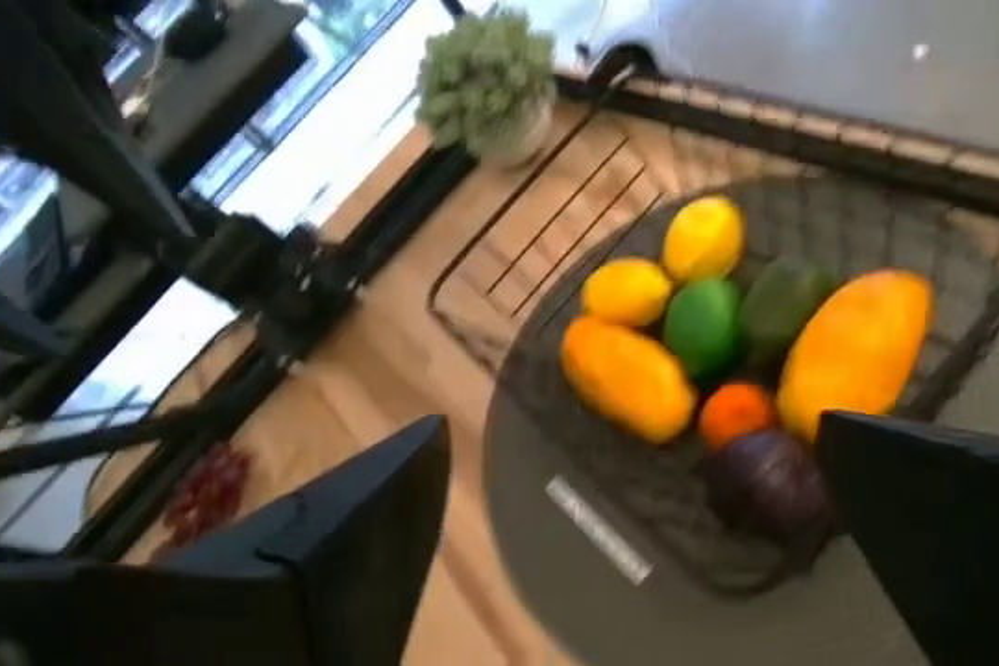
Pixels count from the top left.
Input: If I flick the darker green fruit seen at column 703, row 306 sideways toward whichever left-or-right border of the image is farthest, does it go left or right?
Output: left
Input: Zoomed in at the top of this image and scrolling down, which of the darker green fruit seen at column 703, row 306 or the small orange fruit seen at column 740, row 406 comes into view first?
Output: the darker green fruit
Input: If a waterline drawn on the image rose steadily from its bottom edge, which of the darker green fruit seen at column 703, row 306 or the small orange fruit seen at column 740, row 406 would it reach first?
Output: the small orange fruit
Input: Pushing the yellow lemon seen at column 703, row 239 leftward: does that bring it nearer the image centre?
Output: yes
Input: To keep clear of the yellow lemon, should the operator jog the gripper to the left or right, as seen in the camera image?
Output: left
Input: Is the darker green fruit seen at column 703, row 306 inside a full-height crop that spans from the image's right edge to the gripper?
Output: yes
